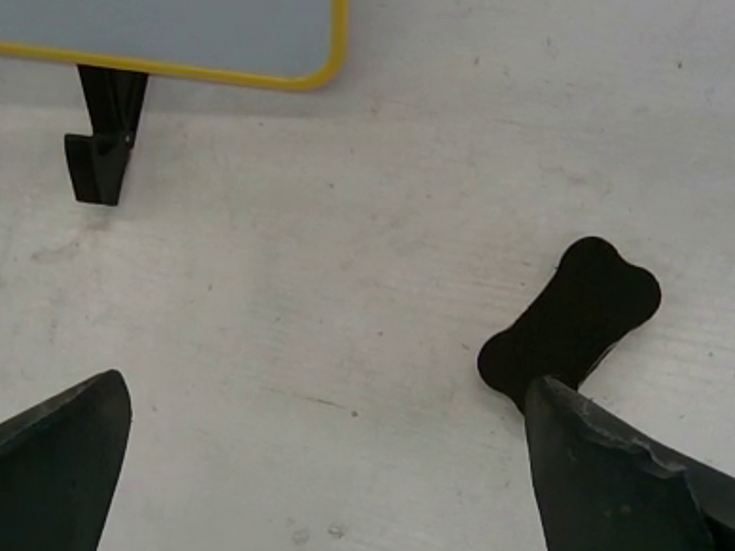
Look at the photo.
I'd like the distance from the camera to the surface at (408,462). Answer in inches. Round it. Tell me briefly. 12 inches, roughly.
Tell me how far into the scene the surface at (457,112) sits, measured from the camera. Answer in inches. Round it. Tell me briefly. Close to 13 inches.
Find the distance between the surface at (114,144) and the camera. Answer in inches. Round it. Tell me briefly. Depth: 13 inches.
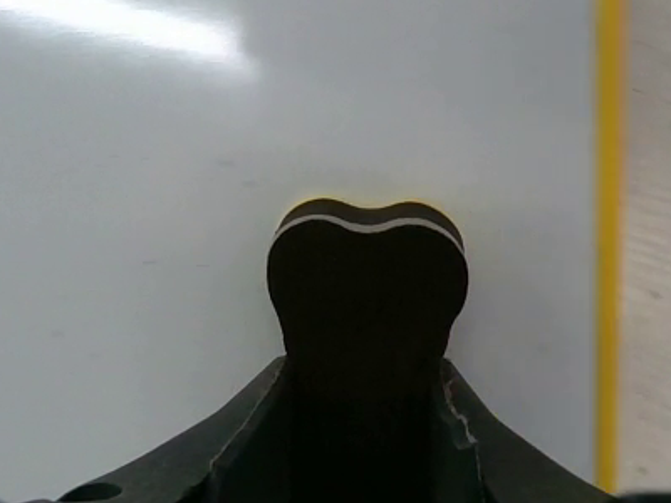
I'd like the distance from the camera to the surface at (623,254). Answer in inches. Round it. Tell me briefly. 7 inches, roughly.
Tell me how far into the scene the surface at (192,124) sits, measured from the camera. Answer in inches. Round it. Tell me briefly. Close to 9 inches.
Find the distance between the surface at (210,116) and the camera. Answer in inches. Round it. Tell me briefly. Depth: 9 inches.
